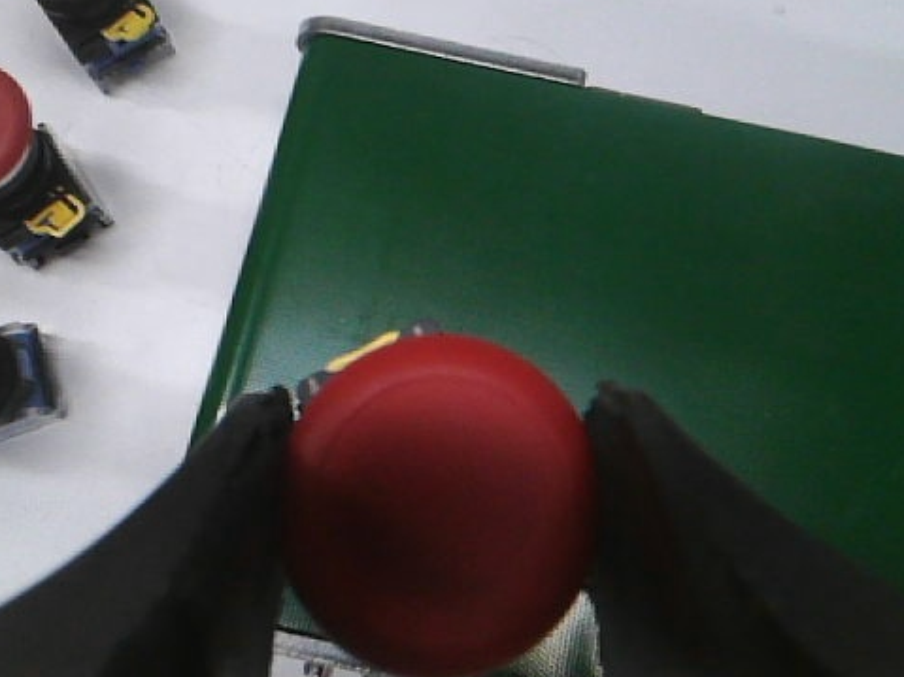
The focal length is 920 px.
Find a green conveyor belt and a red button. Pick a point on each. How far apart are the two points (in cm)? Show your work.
Green conveyor belt: pixel (678, 304), depth ≈ 24.0 cm
Red button: pixel (444, 504), depth ≈ 10.7 cm
Offset across the image ≈ 6.4 cm
Depth offset = 24.0 - 10.7 = 13.3 cm
Total distance = sqrt(offset across the image^2 + depth offset^2) = sqrt(6.4^2 + 13.3^2) = 14.8 cm
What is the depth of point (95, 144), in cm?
31.6
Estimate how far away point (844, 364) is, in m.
0.238
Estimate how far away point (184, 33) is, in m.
0.329
